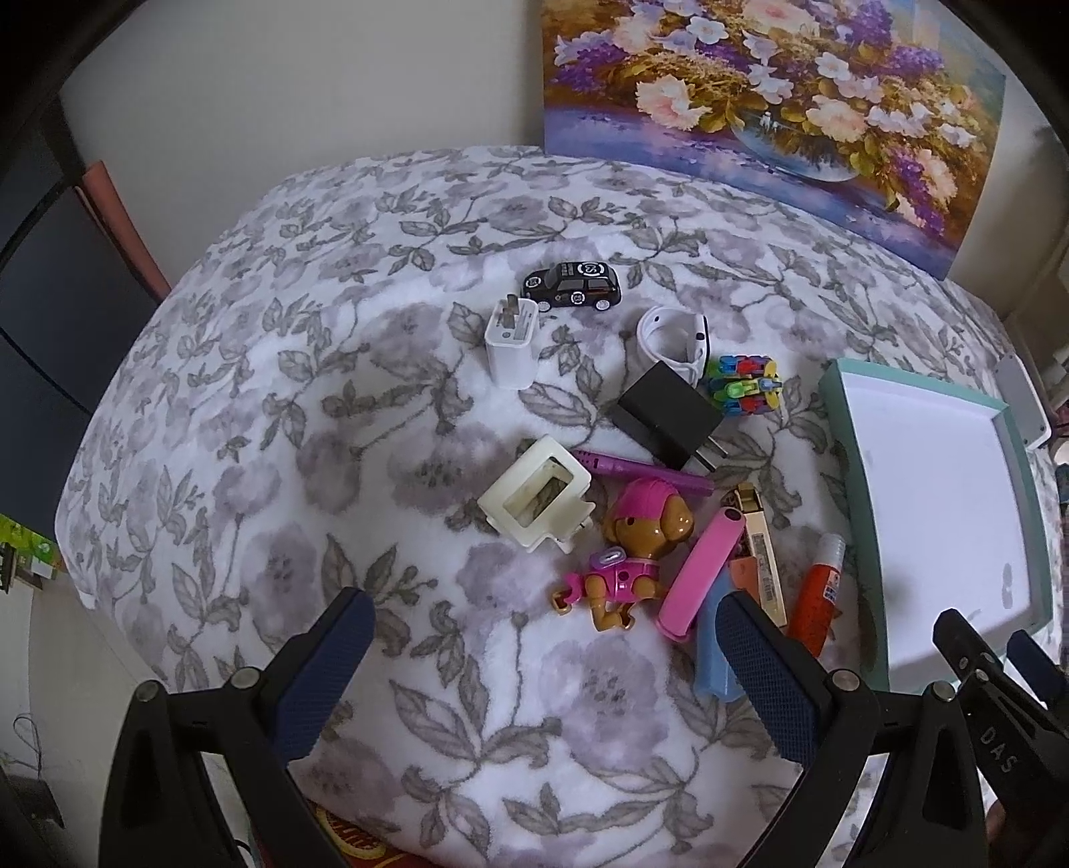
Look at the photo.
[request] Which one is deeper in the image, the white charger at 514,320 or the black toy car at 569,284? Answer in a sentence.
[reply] For the black toy car at 569,284 versus the white charger at 514,320, the deeper object is the black toy car.
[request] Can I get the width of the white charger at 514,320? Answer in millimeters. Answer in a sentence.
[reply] The physical width of the white charger at 514,320 comes out to 29 millimeters.
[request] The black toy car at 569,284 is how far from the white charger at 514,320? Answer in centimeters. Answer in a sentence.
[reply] Measured point to point, the white charger at 514,320 and the black toy car at 569,284 are 6.7 centimeters apart.
